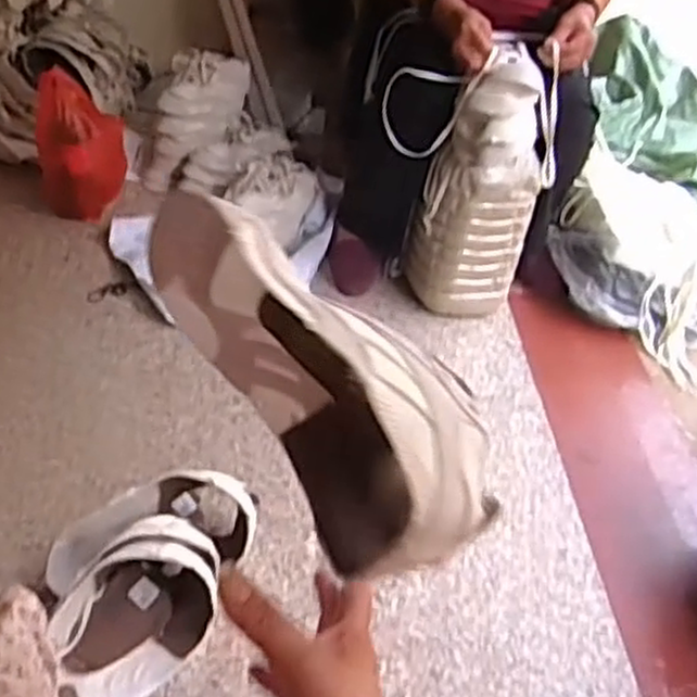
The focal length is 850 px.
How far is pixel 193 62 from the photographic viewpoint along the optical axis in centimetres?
170.4

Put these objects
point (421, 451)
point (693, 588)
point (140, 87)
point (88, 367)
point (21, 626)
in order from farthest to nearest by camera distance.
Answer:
point (140, 87)
point (88, 367)
point (693, 588)
point (21, 626)
point (421, 451)

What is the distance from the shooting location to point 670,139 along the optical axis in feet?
6.37

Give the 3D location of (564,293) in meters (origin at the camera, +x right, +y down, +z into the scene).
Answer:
(0.413, -0.105, 1.618)

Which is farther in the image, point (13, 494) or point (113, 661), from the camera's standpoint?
point (13, 494)

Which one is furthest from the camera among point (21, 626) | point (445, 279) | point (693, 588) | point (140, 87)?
point (140, 87)

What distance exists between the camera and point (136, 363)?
133.6 cm

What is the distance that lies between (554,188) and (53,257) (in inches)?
35.35

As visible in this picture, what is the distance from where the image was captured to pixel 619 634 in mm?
1061

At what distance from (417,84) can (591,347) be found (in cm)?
57.6

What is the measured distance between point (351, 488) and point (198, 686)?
0.55 m

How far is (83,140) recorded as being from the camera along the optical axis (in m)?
1.52

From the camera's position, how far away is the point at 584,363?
1513 millimetres

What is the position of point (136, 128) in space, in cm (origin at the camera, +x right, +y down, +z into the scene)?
(-51.3, -53.2, 203.9)

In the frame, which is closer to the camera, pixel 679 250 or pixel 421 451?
pixel 421 451

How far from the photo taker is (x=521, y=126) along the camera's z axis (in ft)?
4.34

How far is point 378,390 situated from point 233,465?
0.85 meters

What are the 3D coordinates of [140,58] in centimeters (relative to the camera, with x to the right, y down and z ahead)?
(-51.6, -72.1, 208.9)

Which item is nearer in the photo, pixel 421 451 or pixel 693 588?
pixel 421 451

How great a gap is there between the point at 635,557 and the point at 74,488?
0.75m

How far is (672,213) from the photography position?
171.7cm

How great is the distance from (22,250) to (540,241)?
967 millimetres

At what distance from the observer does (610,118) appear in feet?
6.24
